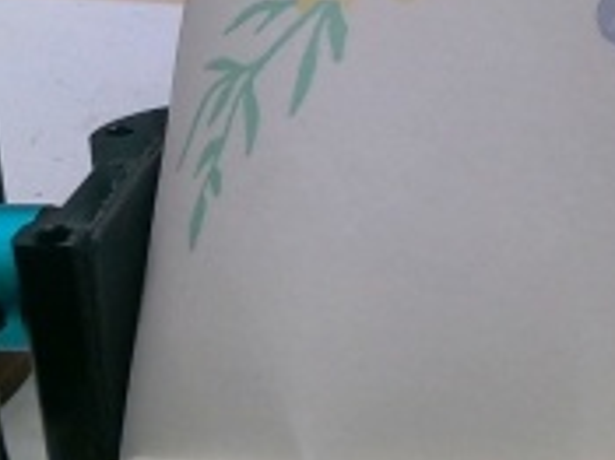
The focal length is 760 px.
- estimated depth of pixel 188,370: 2.7 inches.
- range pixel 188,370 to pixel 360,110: 1.1 inches.
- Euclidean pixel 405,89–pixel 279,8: 0.6 inches.
